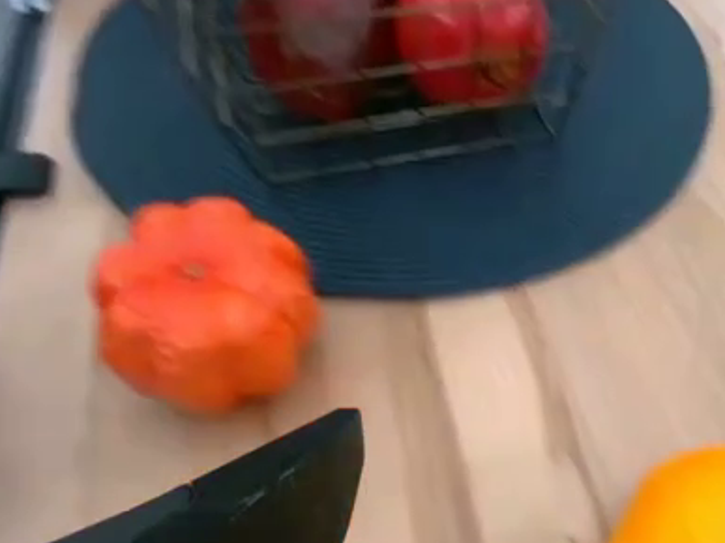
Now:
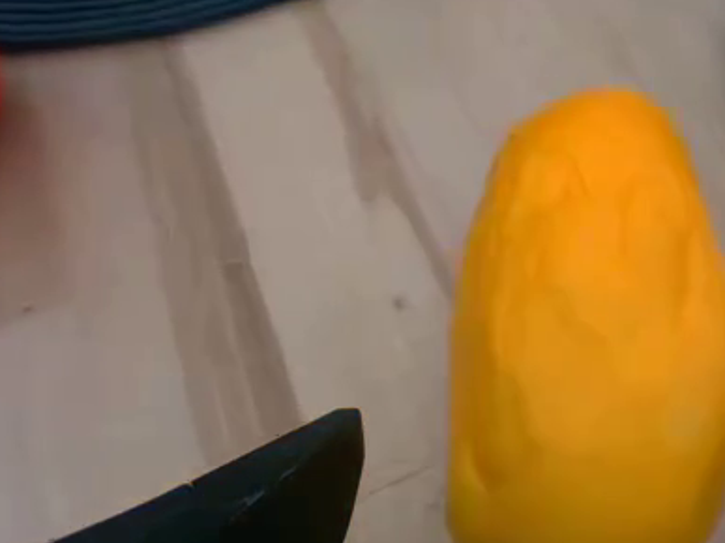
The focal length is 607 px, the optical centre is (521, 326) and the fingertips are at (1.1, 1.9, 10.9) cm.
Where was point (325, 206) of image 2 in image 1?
[523, 456]
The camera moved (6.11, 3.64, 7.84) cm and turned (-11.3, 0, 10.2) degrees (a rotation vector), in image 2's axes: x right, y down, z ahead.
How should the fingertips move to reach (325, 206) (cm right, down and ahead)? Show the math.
Same point in image 1: (523, 456)
Lens distortion: small
Corrected for the turn = (523, 456) rotated by (11.3, 0, -10.2) degrees = (535, 333)
Disparity in x = 535 - 325 = 210 px
Pixels from centre = 535 - 521 = 14 px
Depth = (focal length * move right - pixels from centre * move ahead) / disparity = (607 * 6.11 - 14 * 7.84) / 210 = (3708.77 - 109.76) / 210 = 3599.01 / 210 = 17.1 cm
Right of the camera = (x - centre x) * depth / focal length = (325 - 521) * 17.1 / 607 = -5.5 cm
Down from the camera = (y - centre y) * depth / focal length = (206 - 326) * 17.1 / 607 = -3.4 cm
From the fingertips = (right, down, depth) - fingertips = (-5.5, -3.4, 17.1) - (1.1, 1.9, 10.9) = (-6.6, -5.3, 6.2) cm
Would closing now pinch that exact spot? no
